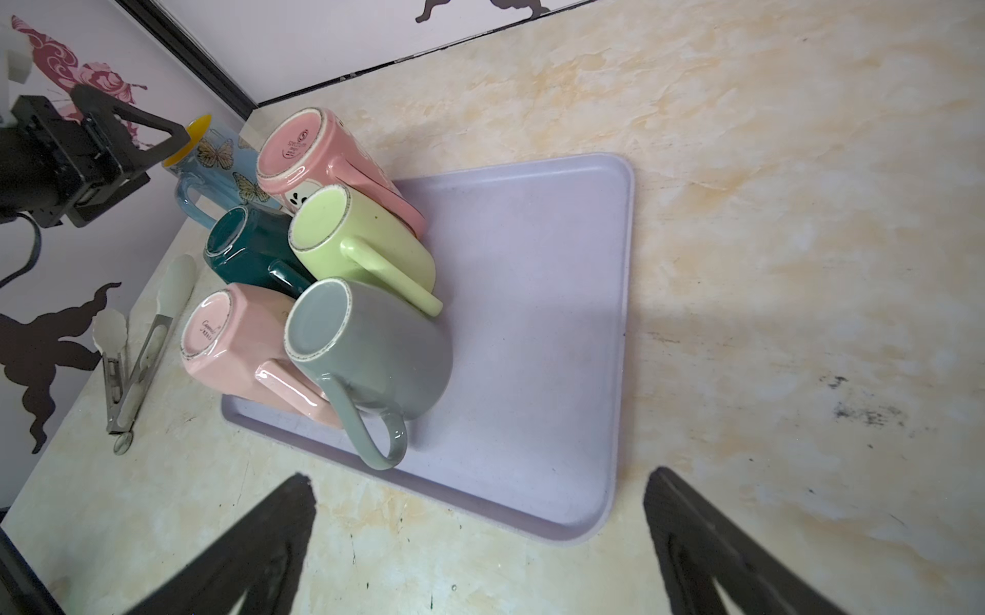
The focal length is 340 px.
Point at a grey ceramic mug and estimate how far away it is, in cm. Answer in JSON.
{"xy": [360, 342], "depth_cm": 20.7}
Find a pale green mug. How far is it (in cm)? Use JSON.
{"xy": [350, 240], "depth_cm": 24.4}
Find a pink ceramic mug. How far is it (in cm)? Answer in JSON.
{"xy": [234, 355], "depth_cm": 22.9}
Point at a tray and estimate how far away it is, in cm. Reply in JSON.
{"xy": [511, 453], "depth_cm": 23.4}
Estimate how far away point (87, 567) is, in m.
0.351
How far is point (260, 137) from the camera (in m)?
0.647
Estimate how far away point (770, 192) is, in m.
0.242
